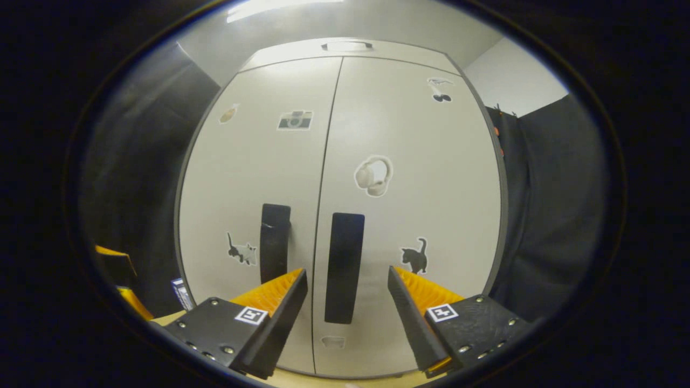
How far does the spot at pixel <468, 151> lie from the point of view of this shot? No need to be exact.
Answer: It's roughly 0.19 meters from the lens.
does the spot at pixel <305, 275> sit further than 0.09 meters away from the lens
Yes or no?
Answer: yes
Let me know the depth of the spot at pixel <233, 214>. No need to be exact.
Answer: 0.20 meters from the camera.
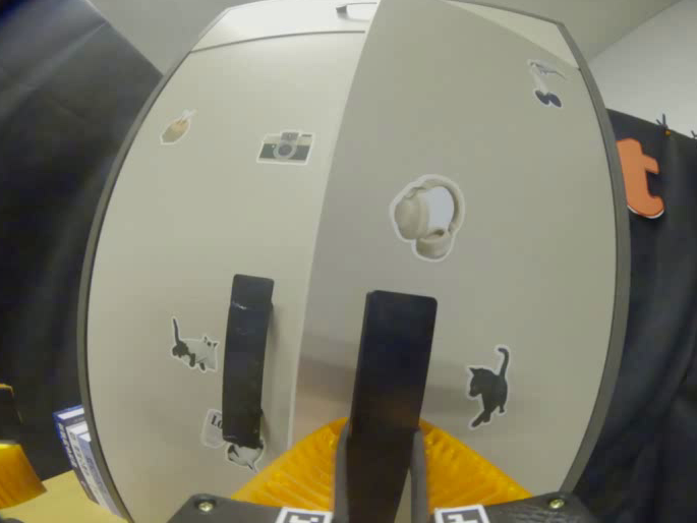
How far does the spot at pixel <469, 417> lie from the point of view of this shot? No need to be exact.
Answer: It's roughly 0.20 meters from the lens.
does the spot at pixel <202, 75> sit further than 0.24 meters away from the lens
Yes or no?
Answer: yes
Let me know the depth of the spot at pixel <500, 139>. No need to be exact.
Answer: 0.23 meters from the camera.
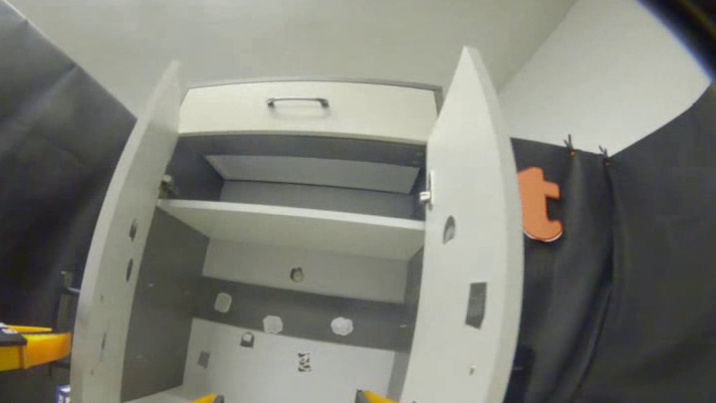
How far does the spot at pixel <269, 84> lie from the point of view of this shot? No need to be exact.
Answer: It's roughly 0.47 meters from the lens.
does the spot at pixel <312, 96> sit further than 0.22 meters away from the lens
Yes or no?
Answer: yes
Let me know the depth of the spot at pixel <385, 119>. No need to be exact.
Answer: 0.43 meters from the camera.
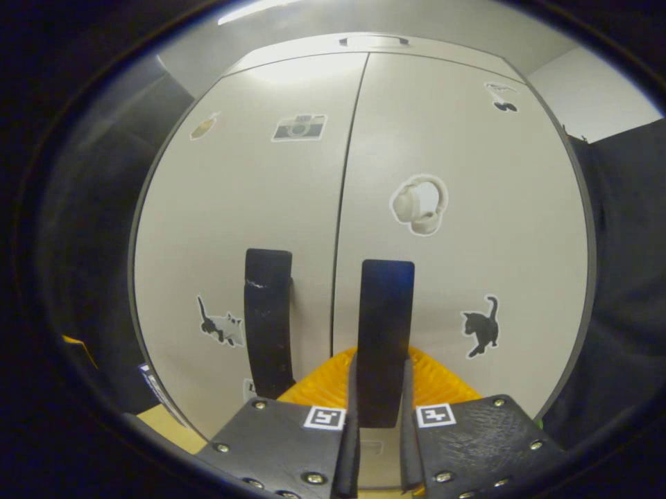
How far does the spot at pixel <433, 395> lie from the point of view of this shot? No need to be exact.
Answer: It's roughly 0.07 meters from the lens.
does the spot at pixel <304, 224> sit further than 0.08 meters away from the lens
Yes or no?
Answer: yes
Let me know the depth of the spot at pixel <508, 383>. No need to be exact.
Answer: 0.12 meters from the camera.
